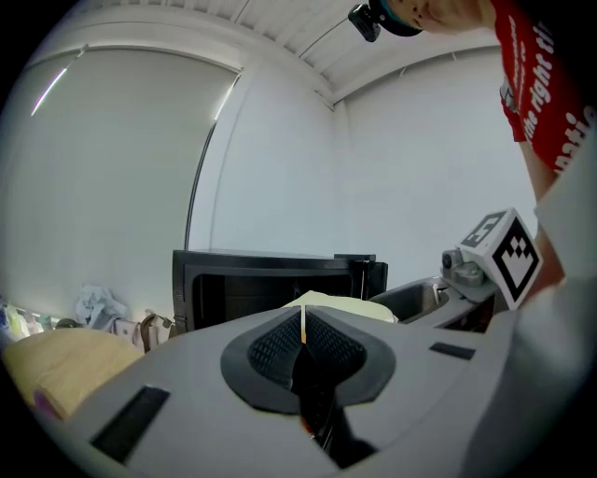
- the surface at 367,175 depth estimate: 1.039 m
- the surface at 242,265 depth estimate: 0.215 m
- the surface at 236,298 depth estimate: 0.481 m
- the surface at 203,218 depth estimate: 0.561 m
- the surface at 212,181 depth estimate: 0.582 m
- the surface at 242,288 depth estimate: 0.493 m
